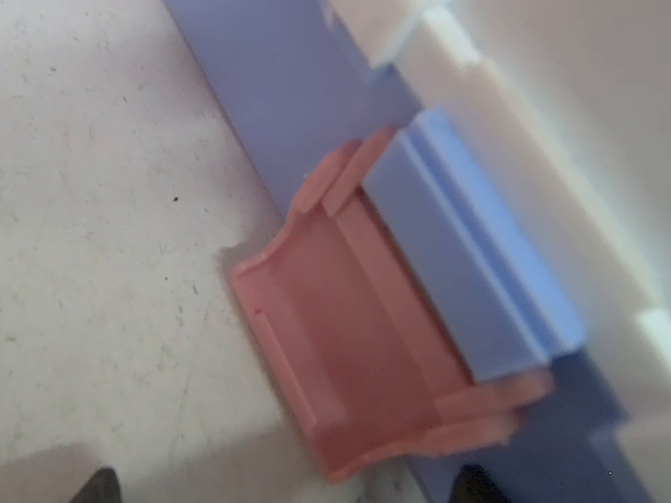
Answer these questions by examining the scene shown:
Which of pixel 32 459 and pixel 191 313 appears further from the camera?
pixel 191 313

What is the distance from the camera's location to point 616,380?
6.6 cm

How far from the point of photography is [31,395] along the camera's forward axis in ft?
0.323

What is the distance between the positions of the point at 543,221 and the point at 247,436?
0.077m

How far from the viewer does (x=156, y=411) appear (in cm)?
10.7

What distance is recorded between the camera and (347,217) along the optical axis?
0.290 feet

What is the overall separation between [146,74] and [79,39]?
0.021 m

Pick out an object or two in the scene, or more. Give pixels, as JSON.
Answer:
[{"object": "pink latch", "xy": [346, 351]}]

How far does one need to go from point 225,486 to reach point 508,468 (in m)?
0.056

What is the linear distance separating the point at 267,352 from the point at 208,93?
0.072 m

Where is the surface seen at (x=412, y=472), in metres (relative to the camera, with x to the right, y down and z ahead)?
(0.017, 0.048, 0.123)

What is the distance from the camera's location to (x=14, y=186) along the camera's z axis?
110 millimetres

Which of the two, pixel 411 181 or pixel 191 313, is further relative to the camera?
pixel 191 313

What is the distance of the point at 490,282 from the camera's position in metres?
0.067

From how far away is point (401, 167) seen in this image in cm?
7.2

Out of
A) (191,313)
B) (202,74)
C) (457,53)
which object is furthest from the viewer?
(202,74)

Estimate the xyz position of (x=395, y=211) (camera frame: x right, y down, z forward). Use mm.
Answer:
(9, -6, 76)

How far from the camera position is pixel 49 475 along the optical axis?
95 mm
